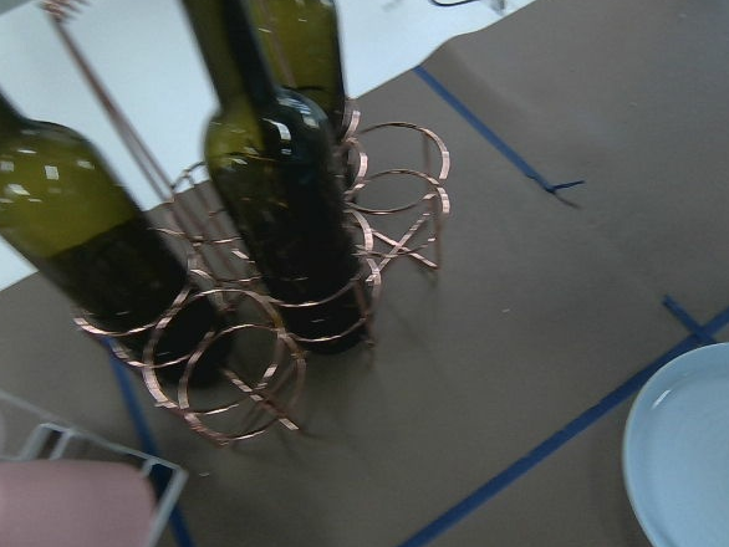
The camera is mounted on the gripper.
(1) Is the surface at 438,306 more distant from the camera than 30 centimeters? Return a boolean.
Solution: true
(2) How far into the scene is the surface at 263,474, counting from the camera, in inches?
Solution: About 17.5 inches from the camera.
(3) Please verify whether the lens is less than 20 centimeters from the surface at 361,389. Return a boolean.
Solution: false
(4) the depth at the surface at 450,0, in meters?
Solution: It's 0.884 meters away.
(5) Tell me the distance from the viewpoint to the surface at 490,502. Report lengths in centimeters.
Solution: It's roughly 41.1 centimeters from the lens.
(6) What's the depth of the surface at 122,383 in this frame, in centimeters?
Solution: I'd estimate 50.3 centimeters.
